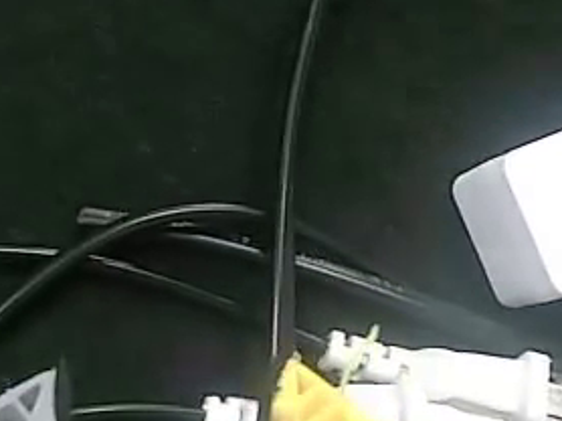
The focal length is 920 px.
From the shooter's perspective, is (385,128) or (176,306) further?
(385,128)

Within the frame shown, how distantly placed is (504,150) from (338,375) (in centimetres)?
6.6

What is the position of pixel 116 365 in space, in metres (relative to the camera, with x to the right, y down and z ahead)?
(-0.029, 0.027, 0.160)

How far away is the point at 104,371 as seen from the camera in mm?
159

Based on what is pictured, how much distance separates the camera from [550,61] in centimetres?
21.7

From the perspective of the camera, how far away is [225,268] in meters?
0.173

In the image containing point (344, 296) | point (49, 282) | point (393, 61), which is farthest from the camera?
point (393, 61)

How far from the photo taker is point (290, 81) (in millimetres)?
190

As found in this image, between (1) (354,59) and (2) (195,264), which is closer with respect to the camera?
(2) (195,264)

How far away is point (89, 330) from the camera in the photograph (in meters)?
0.160

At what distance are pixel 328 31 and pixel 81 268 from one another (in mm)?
74

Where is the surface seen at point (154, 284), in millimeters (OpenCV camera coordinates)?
(-23, 13, 166)

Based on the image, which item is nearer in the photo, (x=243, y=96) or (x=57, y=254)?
(x=57, y=254)

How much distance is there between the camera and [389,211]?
7.51 inches

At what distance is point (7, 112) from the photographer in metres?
0.166

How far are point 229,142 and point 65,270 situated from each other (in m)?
0.044

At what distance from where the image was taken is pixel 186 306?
168 millimetres

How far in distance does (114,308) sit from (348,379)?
44 mm

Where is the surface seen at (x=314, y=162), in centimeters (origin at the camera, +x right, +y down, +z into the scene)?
(0.7, -0.9, 18.8)

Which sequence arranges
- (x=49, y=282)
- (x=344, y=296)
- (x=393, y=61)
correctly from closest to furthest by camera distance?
(x=49, y=282) < (x=344, y=296) < (x=393, y=61)

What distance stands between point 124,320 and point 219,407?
0.023 meters

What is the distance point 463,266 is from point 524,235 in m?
0.016

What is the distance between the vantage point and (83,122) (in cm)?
17.1
